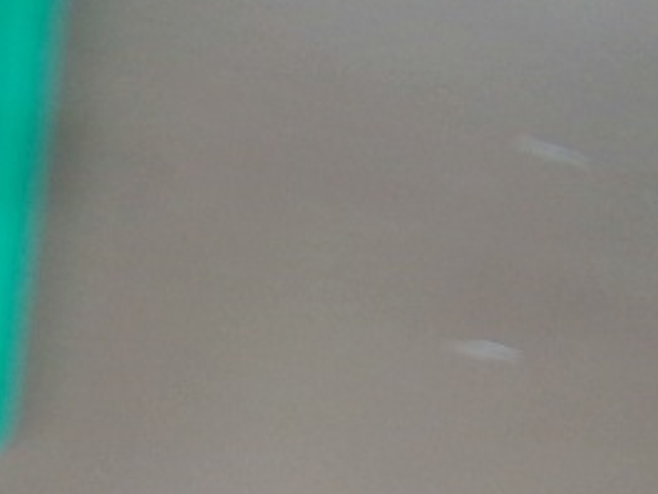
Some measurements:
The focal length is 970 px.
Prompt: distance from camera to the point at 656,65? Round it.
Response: 53 centimeters

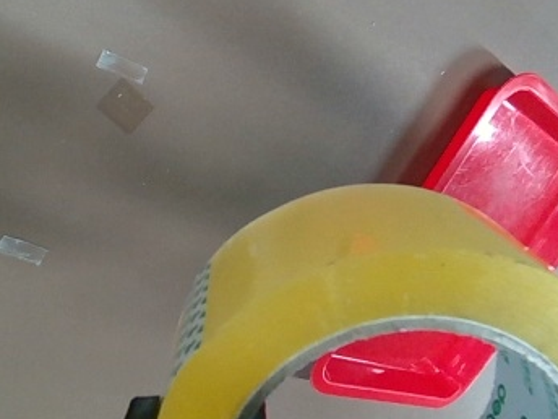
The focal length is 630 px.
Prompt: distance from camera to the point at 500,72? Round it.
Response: 55 centimeters

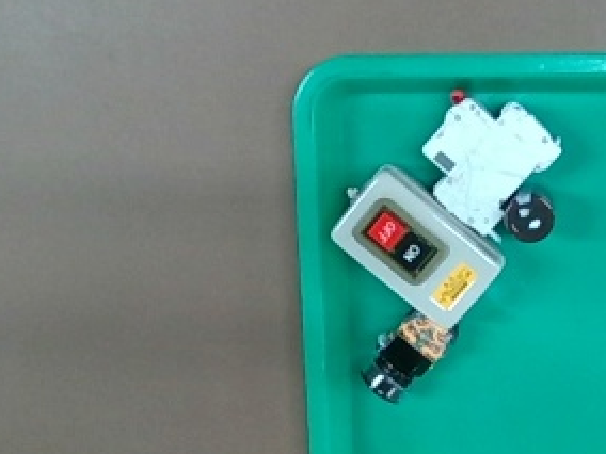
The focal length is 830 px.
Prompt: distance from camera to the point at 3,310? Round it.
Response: 64 centimeters

